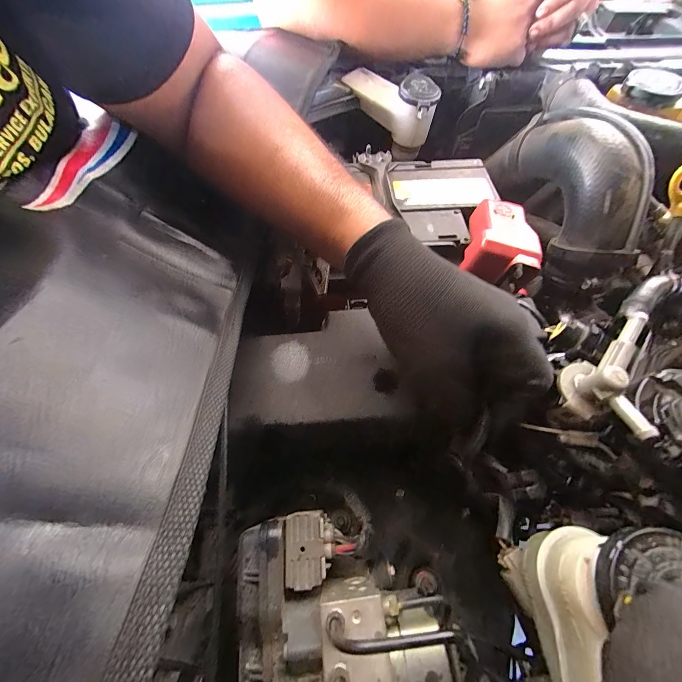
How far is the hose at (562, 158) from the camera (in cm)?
35.2
